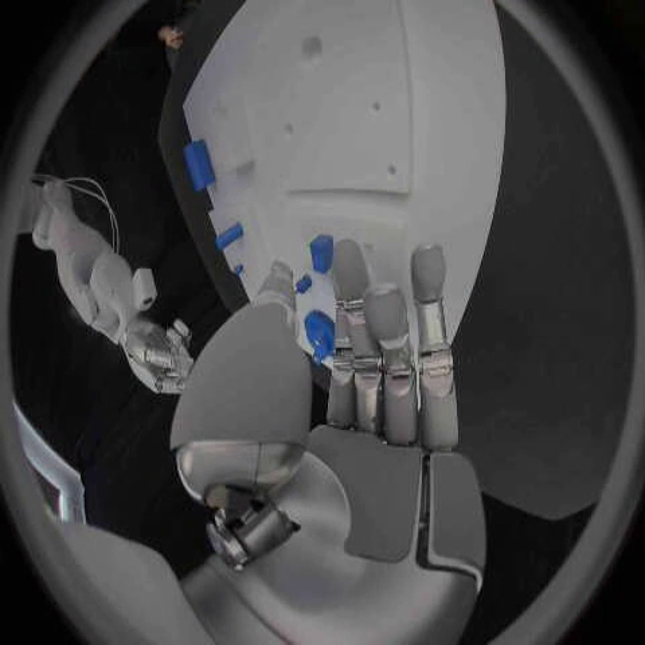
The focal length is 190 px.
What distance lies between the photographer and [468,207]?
0.075 metres

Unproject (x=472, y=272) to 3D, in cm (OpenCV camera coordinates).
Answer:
(9.3, -2.6, 9.2)

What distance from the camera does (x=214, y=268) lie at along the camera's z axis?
501 millimetres

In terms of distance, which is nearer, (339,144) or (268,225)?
(339,144)

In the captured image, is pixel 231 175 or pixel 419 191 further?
pixel 231 175

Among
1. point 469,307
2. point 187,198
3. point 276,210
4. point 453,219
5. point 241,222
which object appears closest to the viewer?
point 453,219

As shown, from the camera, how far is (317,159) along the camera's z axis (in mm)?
107

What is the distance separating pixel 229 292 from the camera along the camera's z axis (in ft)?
1.718

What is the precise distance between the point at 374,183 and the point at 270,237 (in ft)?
0.478

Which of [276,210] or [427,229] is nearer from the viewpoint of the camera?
[427,229]

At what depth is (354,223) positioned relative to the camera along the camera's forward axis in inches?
4.78

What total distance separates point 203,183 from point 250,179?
3.99 inches

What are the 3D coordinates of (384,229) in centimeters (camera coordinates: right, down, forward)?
(3.9, -4.9, 11.0)

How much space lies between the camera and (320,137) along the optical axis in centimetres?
9.6

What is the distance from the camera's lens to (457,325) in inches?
4.69

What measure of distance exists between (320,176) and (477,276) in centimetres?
12.0

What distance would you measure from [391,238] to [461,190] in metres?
0.050

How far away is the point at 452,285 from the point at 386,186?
0.068 meters

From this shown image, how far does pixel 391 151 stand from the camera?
0.258ft

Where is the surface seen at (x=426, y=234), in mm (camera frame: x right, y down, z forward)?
(64, -45, 100)

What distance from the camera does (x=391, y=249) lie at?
11.4cm

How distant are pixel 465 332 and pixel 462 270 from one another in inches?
1.80

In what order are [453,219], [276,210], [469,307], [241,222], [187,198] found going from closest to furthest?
[453,219]
[469,307]
[276,210]
[241,222]
[187,198]
